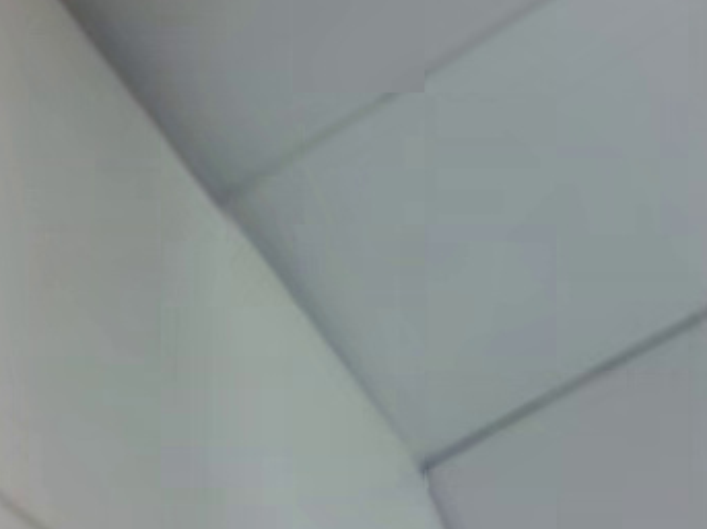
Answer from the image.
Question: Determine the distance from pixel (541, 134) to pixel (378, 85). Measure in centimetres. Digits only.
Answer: 16.5

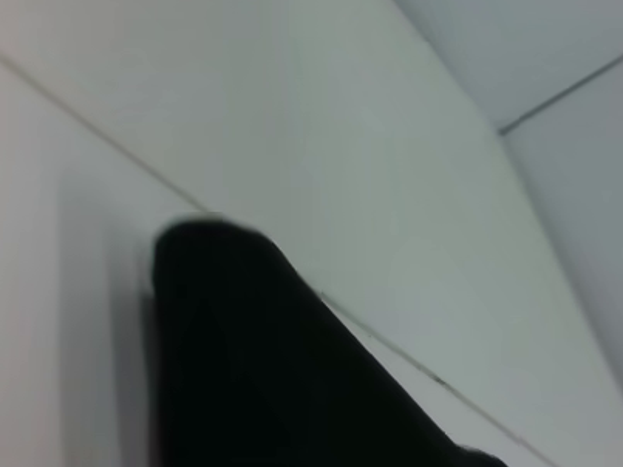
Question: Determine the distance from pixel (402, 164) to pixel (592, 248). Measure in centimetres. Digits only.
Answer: 44.7

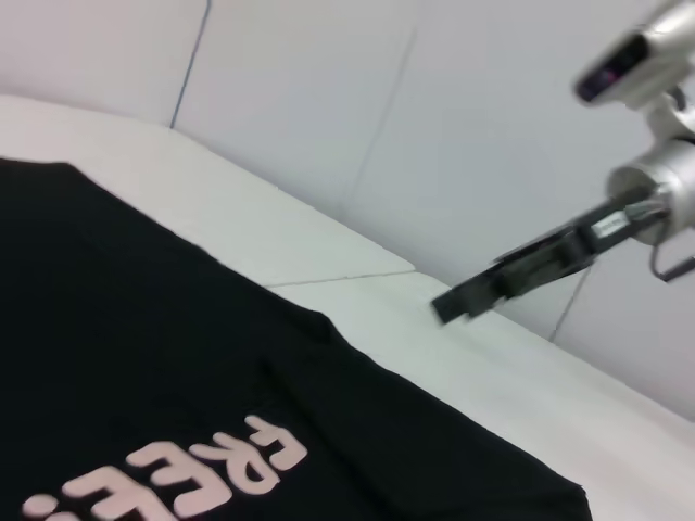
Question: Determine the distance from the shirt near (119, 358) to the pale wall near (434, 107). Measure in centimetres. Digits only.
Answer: 70.8

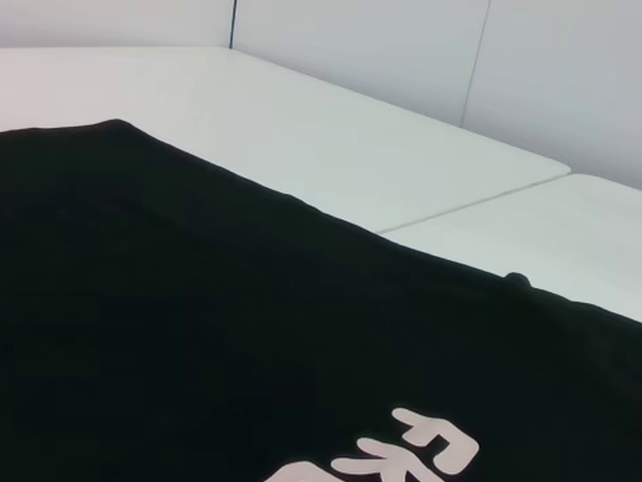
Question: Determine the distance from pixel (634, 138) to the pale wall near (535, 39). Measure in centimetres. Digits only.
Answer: 16.3

